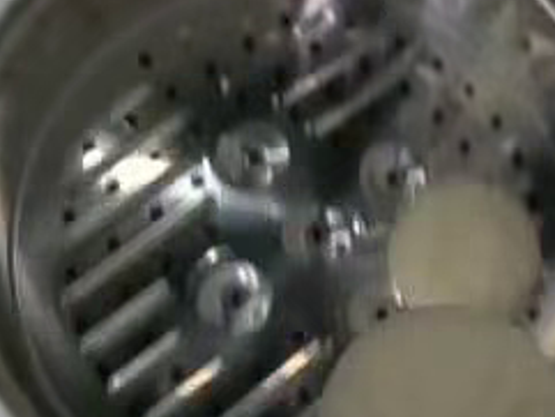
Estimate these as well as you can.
[request] Of the surface at [185, 408] and the surface at [374, 33], which lies nearer to the camera? Reply in plain English.
[reply] The surface at [185, 408] is the nearer one.
[request] Tell me the distance between the camera and the surface at [457, 273]. I need it in cm. Reply in plain English.
[reply] Around 33.5 cm.
[request] What is the distance between the camera and the surface at [107, 381]? I need it in cm. Reply in plain English.
[reply] About 35.7 cm.
[request] What's the z-distance of the surface at [33, 312] from the camera? I need it in cm. Reply in plain English.
[reply] Estimated at 36.0 cm.
[request] Distance between the surface at [107, 381] and the surface at [484, 284] please
I need it in cm. Reply in plain English.
[reply] Roughly 17.8 cm.
[request] How far from the camera would you say the surface at [549, 298] is? I need it in cm. Reply in plain English.
[reply] About 35.1 cm.
